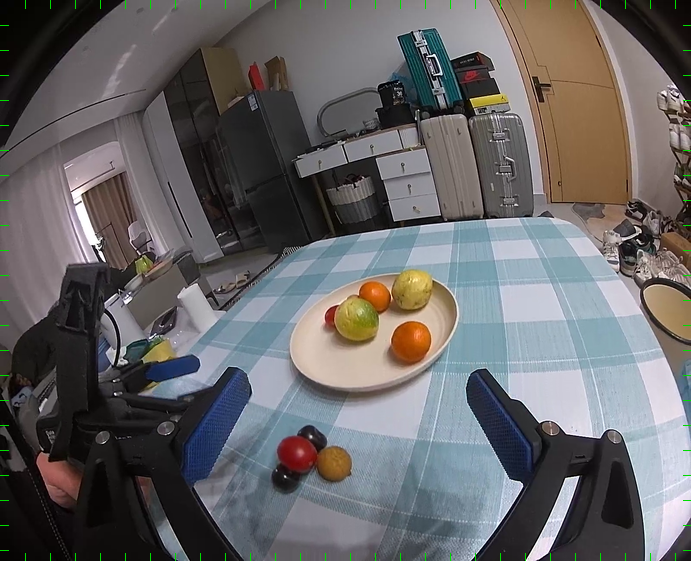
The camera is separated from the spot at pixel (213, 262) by 314 centimeters.
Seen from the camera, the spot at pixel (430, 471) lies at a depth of 17 centimeters.
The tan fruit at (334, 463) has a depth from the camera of 18 centimeters.
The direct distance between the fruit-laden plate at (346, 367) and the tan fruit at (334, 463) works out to 13 centimeters.
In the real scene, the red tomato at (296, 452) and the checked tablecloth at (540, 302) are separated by 33 centimeters, point to point.
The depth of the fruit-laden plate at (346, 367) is 30 centimeters.
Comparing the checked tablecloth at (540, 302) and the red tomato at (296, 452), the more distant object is the checked tablecloth.
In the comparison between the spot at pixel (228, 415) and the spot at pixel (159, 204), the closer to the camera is the spot at pixel (228, 415).
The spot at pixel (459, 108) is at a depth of 139 centimeters.
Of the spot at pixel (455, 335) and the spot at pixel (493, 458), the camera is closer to the spot at pixel (493, 458).
